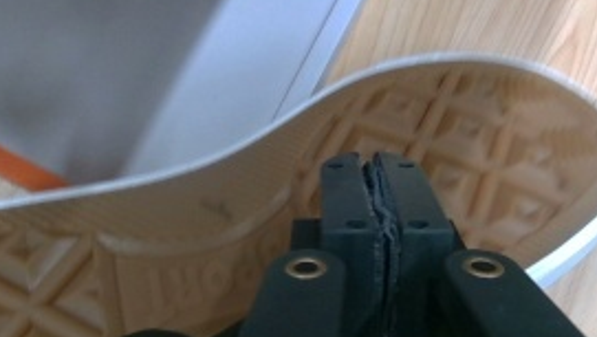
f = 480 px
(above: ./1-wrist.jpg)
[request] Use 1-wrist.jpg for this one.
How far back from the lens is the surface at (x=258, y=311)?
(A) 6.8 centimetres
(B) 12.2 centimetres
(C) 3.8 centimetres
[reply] A
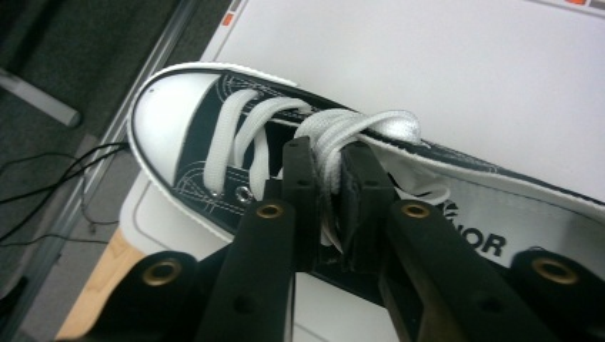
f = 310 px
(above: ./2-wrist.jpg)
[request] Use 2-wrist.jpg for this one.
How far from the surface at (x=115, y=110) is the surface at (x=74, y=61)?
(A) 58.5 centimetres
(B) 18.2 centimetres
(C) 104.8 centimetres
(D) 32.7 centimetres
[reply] D
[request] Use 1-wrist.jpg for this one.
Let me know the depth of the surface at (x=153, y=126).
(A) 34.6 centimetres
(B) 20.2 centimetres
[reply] B
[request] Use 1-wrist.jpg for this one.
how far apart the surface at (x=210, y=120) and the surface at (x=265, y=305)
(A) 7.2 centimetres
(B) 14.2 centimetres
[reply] B
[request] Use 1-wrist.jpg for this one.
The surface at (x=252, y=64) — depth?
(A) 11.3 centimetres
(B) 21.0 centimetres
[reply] B
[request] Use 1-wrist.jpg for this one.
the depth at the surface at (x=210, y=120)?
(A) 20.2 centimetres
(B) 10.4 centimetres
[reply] A
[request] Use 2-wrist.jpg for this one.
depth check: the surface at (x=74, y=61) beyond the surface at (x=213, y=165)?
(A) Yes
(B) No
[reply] A
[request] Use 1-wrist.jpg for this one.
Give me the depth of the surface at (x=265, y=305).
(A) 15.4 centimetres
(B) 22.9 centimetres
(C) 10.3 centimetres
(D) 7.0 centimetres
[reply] D
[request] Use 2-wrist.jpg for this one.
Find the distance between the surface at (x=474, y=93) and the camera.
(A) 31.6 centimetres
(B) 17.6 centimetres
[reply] B
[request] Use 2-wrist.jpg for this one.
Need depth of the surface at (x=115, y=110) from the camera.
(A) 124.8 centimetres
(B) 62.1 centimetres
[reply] A
